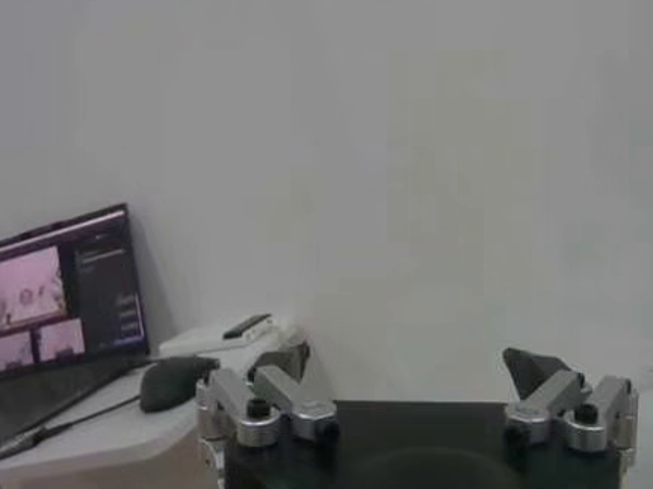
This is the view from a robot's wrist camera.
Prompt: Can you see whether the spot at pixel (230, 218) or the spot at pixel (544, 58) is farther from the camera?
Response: the spot at pixel (230, 218)

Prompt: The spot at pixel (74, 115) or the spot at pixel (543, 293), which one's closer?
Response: the spot at pixel (543, 293)

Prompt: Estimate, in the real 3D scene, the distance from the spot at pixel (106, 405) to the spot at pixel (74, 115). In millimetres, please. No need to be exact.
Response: about 509 millimetres

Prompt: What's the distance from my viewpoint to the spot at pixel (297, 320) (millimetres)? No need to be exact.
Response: about 797 millimetres

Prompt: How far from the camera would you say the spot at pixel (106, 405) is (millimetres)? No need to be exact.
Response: about 636 millimetres

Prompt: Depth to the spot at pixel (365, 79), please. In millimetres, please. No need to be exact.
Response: about 710 millimetres

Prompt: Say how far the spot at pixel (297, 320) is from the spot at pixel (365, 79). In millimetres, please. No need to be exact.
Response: about 381 millimetres

